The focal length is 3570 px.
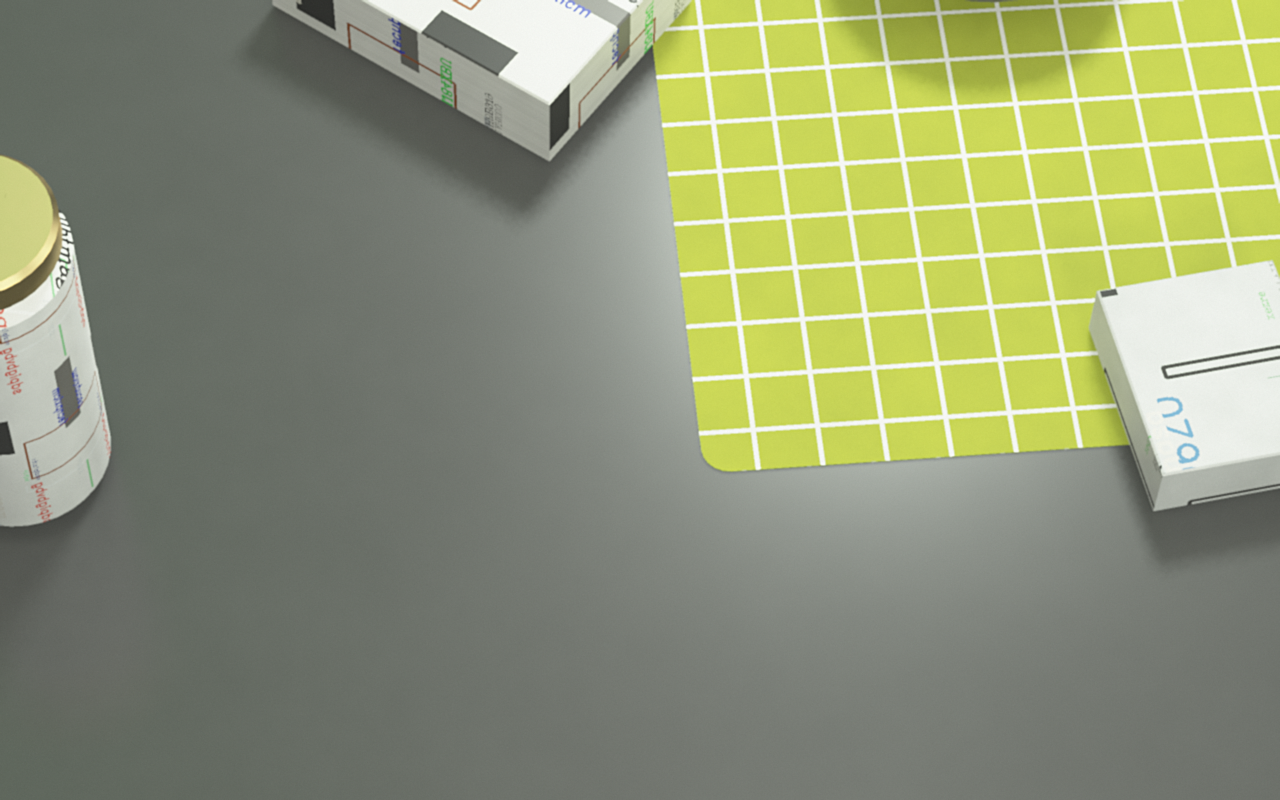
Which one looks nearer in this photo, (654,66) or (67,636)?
(67,636)

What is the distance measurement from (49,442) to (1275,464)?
451 millimetres

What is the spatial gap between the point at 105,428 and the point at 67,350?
7.6 centimetres

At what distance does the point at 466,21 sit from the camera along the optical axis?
55.62 inches

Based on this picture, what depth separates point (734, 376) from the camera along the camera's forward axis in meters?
1.368

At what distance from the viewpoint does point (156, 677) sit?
1.292 meters

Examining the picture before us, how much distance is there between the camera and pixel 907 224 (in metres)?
1.409

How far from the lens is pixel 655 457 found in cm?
134.8

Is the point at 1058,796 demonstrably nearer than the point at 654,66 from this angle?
Yes

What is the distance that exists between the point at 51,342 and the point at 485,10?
0.868 feet

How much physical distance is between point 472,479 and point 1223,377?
11.21 inches

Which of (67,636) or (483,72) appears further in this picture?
(483,72)

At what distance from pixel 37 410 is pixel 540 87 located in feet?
0.830

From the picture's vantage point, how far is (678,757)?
1.278 meters

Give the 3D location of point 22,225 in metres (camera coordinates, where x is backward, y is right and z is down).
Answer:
(-1.215, -0.210, -0.059)

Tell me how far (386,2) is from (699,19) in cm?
13.4

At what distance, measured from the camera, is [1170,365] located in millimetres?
1343

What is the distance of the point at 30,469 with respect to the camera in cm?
128.9

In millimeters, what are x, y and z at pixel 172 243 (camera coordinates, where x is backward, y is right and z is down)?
(-1398, -183, -61)

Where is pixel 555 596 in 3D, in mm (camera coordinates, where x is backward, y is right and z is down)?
(-1314, -31, 72)

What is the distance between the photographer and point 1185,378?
1340mm
